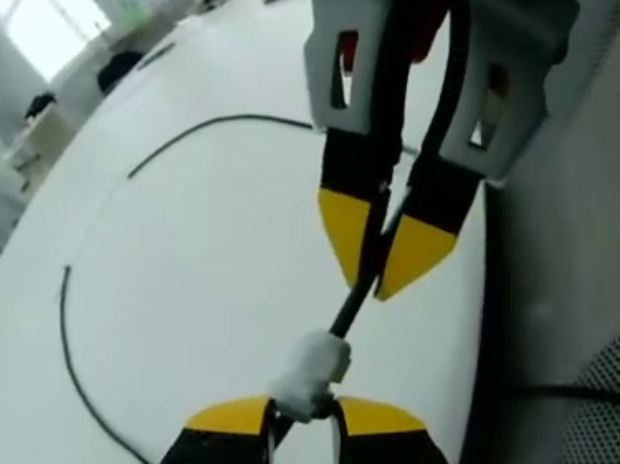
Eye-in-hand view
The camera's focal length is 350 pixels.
Seen from the camera, of pixel (293,294) and pixel (90,121) the further one is pixel (90,121).
How much farther pixel (111,291) is than pixel (462,88) from the camera: 30.2 centimetres.
Of pixel (529,306) and pixel (400,301), the camera is farther from pixel (400,301).
In this image, the depth of pixel (432,377) is roughly 20.1 centimetres.
Taking depth into account, pixel (111,291) and pixel (529,306) are 43.9 centimetres apart.
